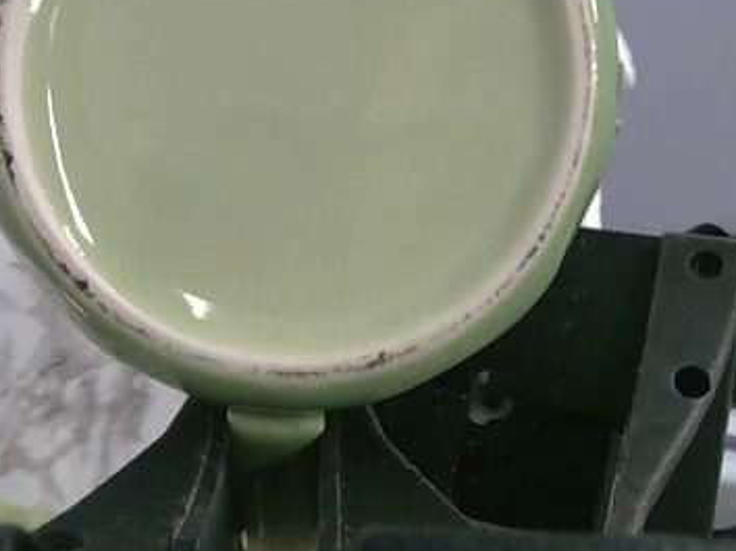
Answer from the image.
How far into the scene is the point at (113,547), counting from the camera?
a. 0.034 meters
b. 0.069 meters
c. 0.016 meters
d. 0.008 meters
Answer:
b. 0.069 meters
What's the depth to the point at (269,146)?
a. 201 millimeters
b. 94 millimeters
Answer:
b. 94 millimeters
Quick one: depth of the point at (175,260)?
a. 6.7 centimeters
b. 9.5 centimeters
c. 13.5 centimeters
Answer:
b. 9.5 centimeters
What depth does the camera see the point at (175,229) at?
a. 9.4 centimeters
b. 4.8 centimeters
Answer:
a. 9.4 centimeters
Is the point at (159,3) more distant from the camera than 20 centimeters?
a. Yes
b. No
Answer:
b. No
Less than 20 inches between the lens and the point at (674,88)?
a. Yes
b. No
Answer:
b. No
